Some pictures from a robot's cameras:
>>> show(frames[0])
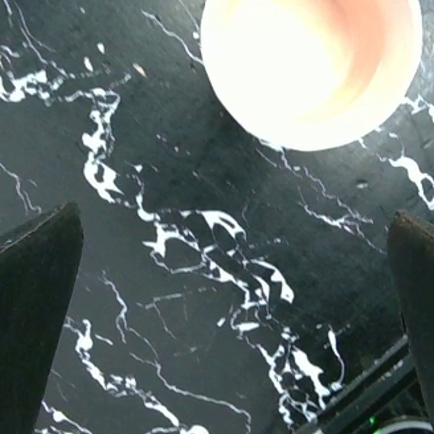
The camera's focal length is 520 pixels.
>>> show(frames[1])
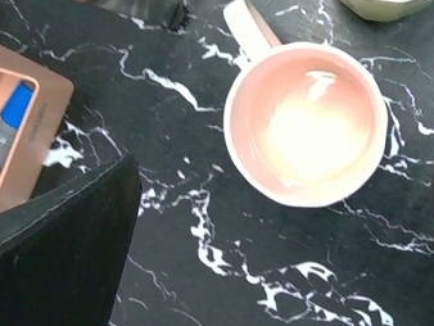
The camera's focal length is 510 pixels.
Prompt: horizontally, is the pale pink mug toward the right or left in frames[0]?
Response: right

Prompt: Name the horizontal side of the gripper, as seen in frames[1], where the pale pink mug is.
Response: right

